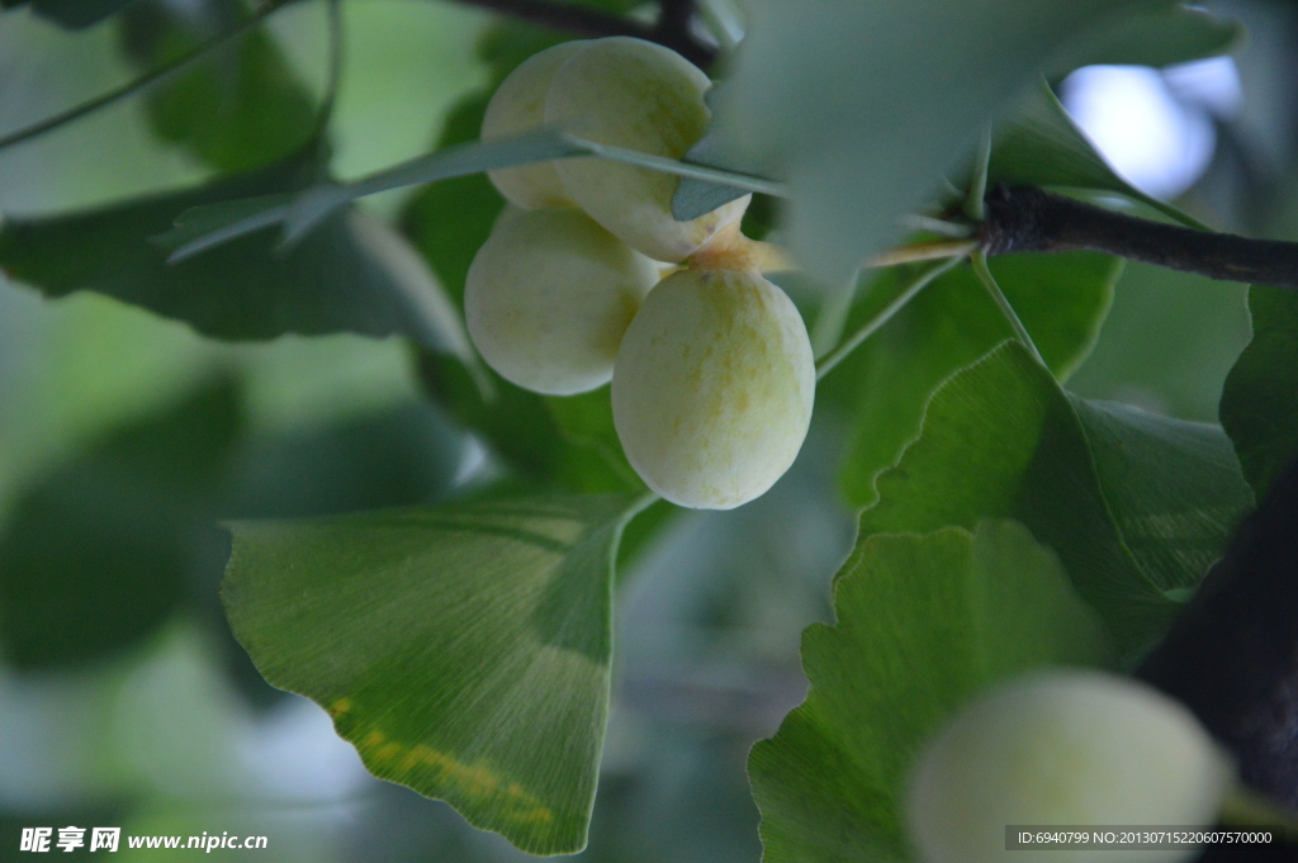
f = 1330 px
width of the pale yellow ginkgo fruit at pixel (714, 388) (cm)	2.1
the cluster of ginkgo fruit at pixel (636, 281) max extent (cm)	5.2
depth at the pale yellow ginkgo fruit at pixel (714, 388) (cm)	13.7
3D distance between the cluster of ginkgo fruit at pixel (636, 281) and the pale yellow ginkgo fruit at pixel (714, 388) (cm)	2.1
